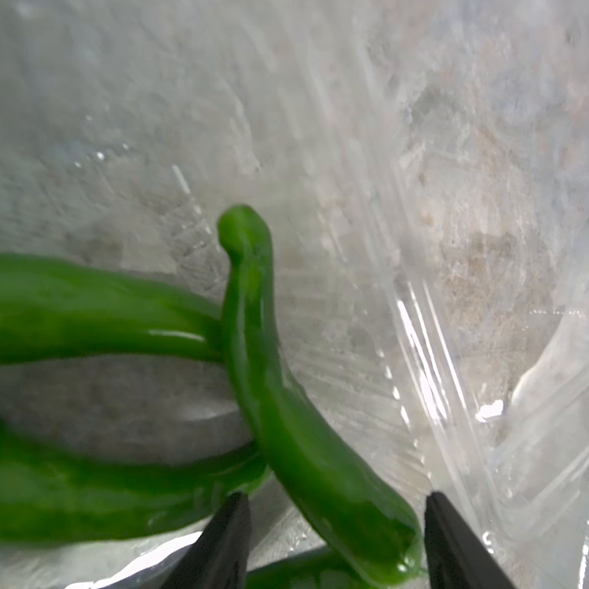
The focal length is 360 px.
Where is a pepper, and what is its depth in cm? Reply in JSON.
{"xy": [277, 397], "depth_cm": 8.7}
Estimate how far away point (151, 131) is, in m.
0.095
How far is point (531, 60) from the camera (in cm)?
18.9
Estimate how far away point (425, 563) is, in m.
0.095
